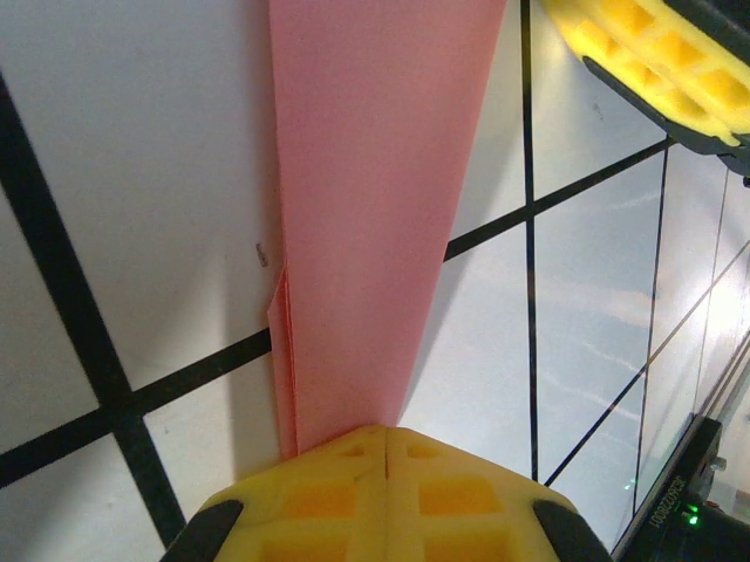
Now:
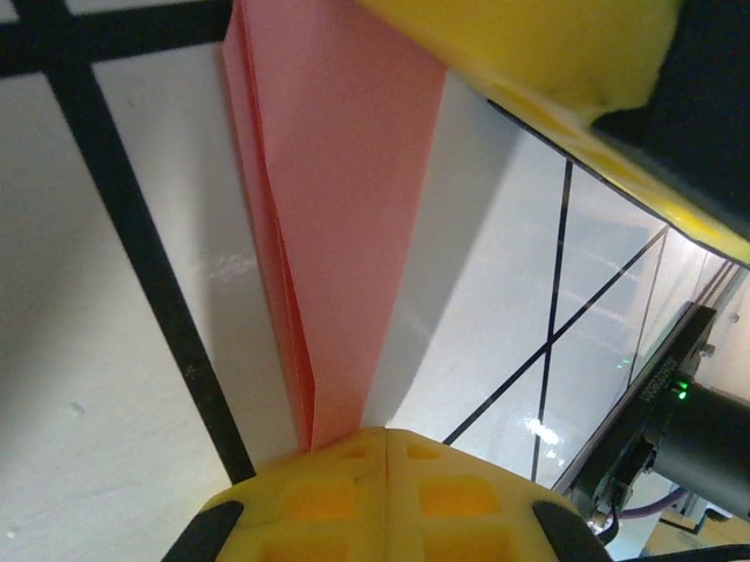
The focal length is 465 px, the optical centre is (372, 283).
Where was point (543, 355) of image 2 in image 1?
hidden
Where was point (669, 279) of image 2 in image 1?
[661, 405]
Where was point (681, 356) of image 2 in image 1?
[688, 475]
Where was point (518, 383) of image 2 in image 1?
hidden
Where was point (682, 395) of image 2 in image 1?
[693, 519]
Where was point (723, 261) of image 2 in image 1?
[722, 371]
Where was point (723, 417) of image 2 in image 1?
[740, 547]
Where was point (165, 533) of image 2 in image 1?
out of view
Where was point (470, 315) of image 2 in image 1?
hidden
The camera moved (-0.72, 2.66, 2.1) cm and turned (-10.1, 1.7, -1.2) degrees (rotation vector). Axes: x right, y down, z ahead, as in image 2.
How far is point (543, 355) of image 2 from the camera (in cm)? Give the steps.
In image 1: hidden, so can't triangulate
Estimated depth ≈ 14.7 cm
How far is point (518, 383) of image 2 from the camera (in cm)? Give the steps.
In image 1: hidden, so can't triangulate
Estimated depth ≈ 14.1 cm
